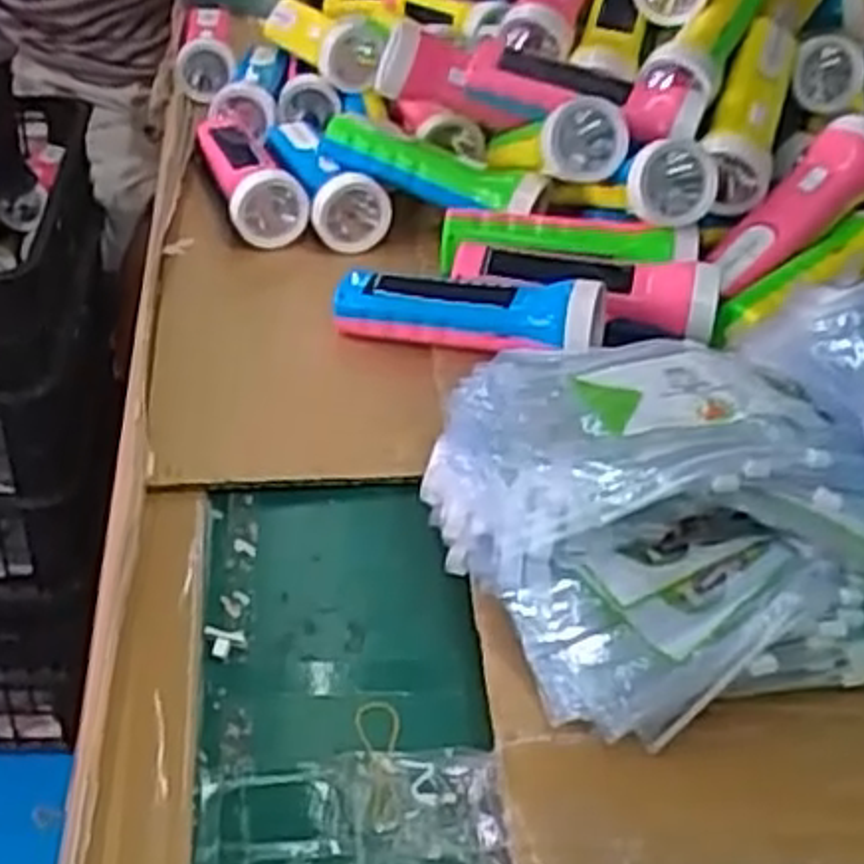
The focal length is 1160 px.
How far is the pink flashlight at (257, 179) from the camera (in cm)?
88.1
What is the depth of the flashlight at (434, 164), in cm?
81.4
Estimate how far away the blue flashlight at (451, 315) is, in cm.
71.5
